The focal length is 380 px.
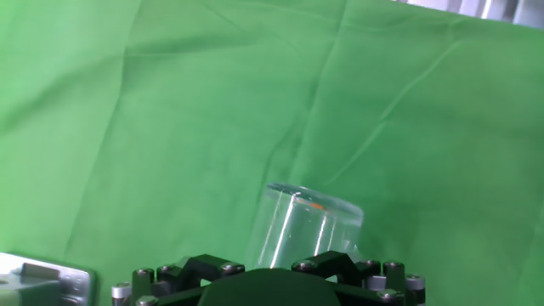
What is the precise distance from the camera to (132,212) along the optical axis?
34.7cm

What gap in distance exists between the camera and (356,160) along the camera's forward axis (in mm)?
307

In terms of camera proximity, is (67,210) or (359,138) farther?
(67,210)

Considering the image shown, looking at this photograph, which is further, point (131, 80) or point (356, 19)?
point (131, 80)

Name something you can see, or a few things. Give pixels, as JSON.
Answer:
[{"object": "cup", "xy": [303, 225]}]

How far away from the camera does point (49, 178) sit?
0.369 meters

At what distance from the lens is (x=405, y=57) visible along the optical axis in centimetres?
30.4

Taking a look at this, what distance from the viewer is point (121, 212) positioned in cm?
34.9

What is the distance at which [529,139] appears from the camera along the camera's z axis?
0.916 feet

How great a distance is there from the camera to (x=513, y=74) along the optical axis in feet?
0.935

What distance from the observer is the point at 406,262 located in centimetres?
29.1

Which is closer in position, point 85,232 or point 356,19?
point 356,19

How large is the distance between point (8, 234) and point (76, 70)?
172 mm

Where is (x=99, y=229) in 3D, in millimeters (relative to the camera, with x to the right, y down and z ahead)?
(-160, 73, 352)

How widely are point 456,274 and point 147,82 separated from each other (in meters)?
0.302

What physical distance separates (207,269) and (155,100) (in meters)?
0.234

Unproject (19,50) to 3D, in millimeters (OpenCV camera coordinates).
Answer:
(-259, -100, 390)

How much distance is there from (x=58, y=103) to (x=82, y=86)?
31 mm
